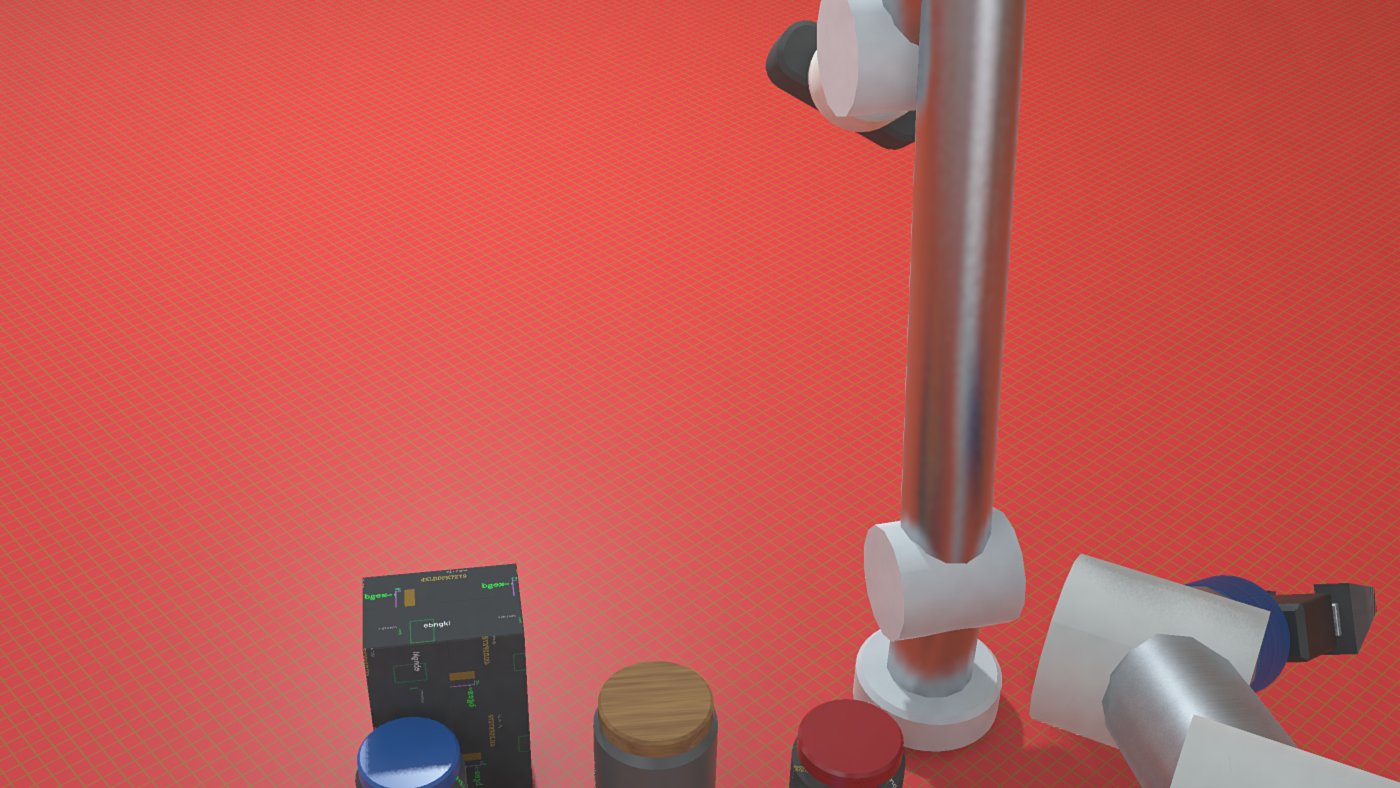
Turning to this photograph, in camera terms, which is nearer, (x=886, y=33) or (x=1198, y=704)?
(x=1198, y=704)

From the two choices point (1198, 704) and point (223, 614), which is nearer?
point (1198, 704)

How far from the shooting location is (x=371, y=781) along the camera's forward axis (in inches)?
39.21

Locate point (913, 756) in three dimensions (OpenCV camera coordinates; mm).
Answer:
(152, 258, 1164)

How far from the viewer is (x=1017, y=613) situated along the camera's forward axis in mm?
1123

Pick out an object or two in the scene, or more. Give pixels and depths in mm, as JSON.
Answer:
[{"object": "jar", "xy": [655, 729], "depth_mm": 1008}]

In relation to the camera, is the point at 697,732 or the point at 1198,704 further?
the point at 697,732

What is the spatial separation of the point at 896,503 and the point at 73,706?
2.197 ft

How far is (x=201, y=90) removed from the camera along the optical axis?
2029mm

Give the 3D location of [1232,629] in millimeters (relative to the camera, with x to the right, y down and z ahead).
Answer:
(278, 123, 853)

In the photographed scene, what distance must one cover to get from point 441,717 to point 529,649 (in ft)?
0.625

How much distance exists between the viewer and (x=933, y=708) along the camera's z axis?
3.790ft

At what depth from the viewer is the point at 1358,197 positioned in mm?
1869

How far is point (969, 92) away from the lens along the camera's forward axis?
37.68 inches

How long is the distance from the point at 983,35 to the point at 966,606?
0.385 metres

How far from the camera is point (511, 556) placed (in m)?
1.330

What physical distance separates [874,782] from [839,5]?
47.4 centimetres

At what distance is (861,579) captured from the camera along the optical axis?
1.317 m
